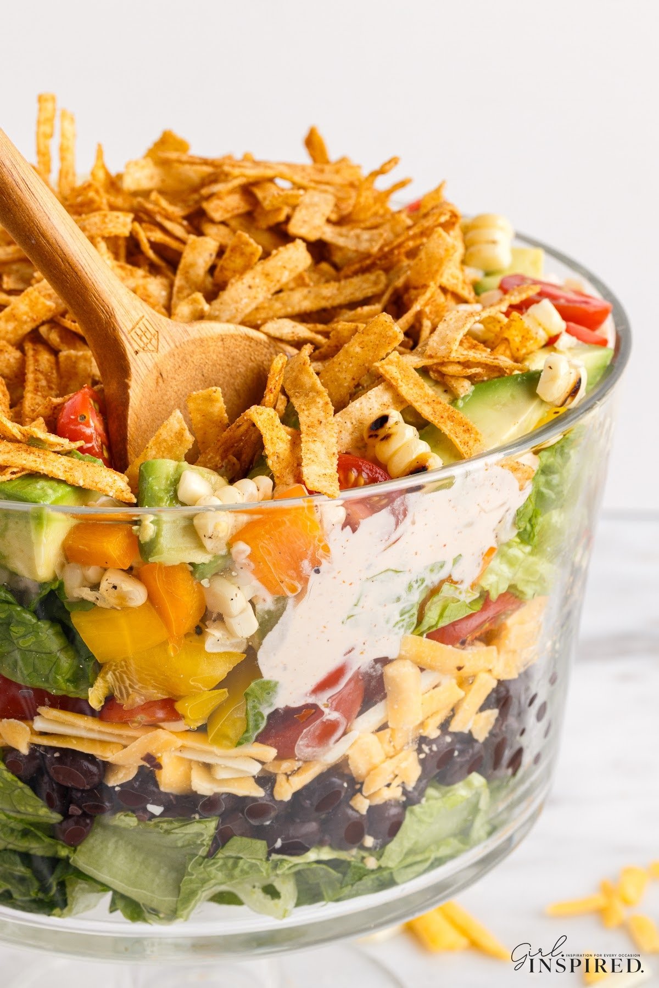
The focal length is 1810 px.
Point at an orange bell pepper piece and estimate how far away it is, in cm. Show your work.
Pixel: (285, 544)
Edges: (275, 593), (297, 484)
Size in pixels = sqrt((297 - 275)**2 + (593 - 484)**2) = 111 px
True size ~ 2.4 cm
Depth = focal length * true size / size in pixels = 1810 * 2.4 / 111 = 39.1 cm
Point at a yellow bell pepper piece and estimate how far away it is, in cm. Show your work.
Pixel: (162, 672)
Edges: (91, 690), (243, 654)
Size in pixels = sqrt((243 - 91)**2 + (690 - 654)**2) = 156 px
True size ~ 3.4 cm
Depth = focal length * true size / size in pixels = 1810 * 3.4 / 156 = 39.4 cm
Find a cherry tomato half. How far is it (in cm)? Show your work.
Pixel: (561, 301)
Edges: (501, 281), (607, 315)
Size in pixels = sqrt((607 - 501)**2 + (315 - 281)**2) = 111 px
True size ~ 3.1 cm
Depth = focal length * true size / size in pixels = 1810 * 3.1 / 111 = 50.5 cm
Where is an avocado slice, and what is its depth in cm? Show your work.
Pixel: (495, 412)
Edges: (430, 447), (536, 386)
Size in pixels = sqrt((536 - 430)**2 + (447 - 386)**2) = 122 px
True size ~ 3.0 cm
Depth = focal length * true size / size in pixels = 1810 * 3.0 / 122 = 44.5 cm
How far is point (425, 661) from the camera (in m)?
0.41
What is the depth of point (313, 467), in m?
0.40
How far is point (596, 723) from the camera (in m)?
0.69
